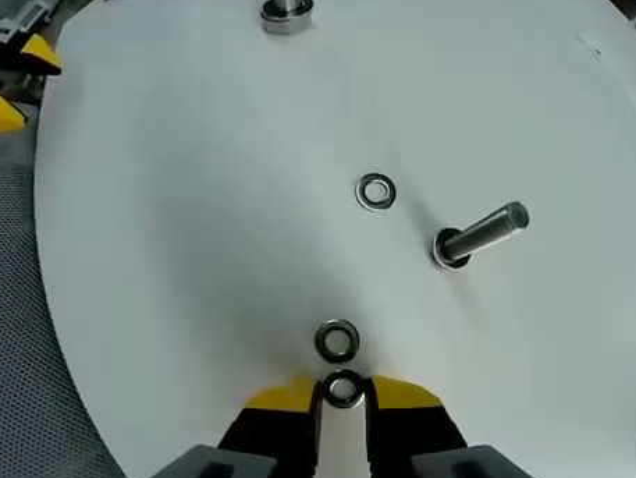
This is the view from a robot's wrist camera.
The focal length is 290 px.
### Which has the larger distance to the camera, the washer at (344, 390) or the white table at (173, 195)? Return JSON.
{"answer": "white table"}

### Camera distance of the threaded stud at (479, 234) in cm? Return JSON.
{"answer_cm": 9.4}

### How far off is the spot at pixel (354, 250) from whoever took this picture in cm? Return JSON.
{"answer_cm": 13.4}

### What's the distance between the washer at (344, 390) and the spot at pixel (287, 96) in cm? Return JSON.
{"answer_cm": 15.7}

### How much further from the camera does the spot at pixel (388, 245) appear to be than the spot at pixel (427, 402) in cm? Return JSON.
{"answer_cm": 5.0}

